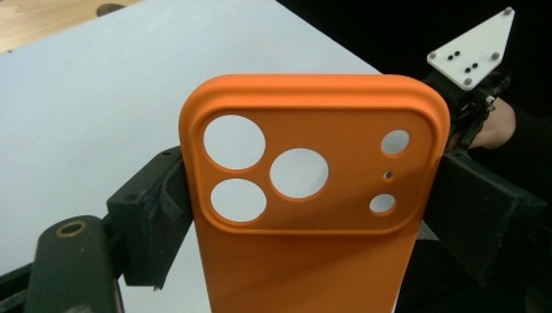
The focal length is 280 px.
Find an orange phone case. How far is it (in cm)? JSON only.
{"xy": [309, 254], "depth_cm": 9.4}
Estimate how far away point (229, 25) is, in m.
0.45
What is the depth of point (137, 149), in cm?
29.5
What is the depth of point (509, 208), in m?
0.06
